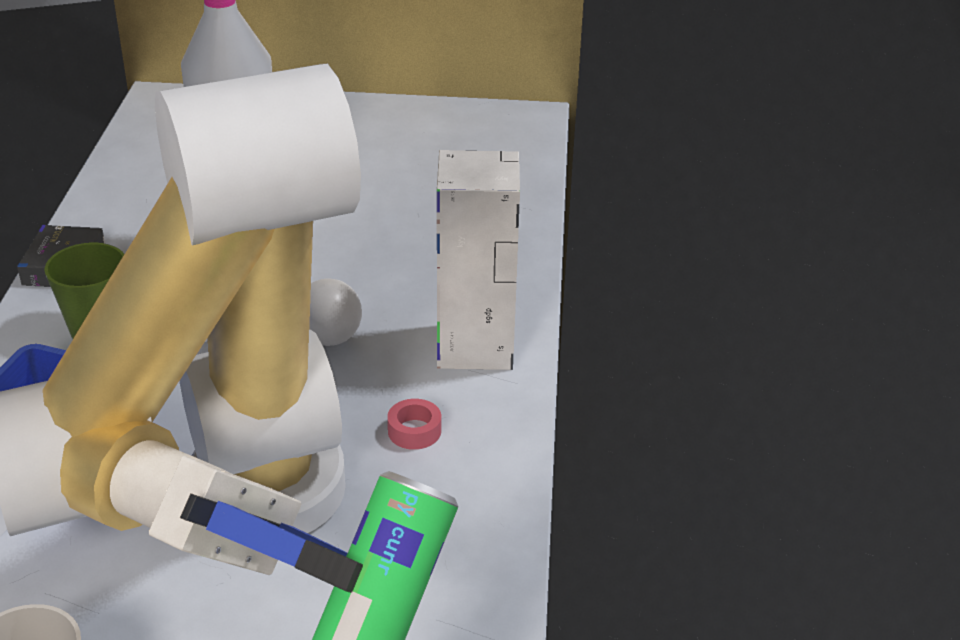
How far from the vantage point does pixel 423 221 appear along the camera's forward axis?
1.53 metres

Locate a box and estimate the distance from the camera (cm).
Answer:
[477,258], 124.2 cm

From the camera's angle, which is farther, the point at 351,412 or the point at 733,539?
the point at 733,539

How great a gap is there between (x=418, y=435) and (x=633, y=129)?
211.0 cm

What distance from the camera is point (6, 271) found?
2.70 m

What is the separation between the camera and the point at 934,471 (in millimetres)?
2275

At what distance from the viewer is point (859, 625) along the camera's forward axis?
200.4cm

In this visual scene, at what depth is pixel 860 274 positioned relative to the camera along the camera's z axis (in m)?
2.74

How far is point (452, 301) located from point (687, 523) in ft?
3.36

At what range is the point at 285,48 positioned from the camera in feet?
5.75

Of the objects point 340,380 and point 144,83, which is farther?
point 144,83

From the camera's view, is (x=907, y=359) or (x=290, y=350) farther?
(x=907, y=359)

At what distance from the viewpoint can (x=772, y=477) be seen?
7.403 feet

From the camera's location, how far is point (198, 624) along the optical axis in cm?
106.1

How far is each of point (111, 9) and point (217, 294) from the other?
9.970 ft

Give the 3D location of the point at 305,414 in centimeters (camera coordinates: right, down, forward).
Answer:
(-14.0, 7.6, 108.4)

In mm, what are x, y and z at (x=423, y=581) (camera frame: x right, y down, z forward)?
(-34, 159, 822)

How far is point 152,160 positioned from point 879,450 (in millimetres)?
1344
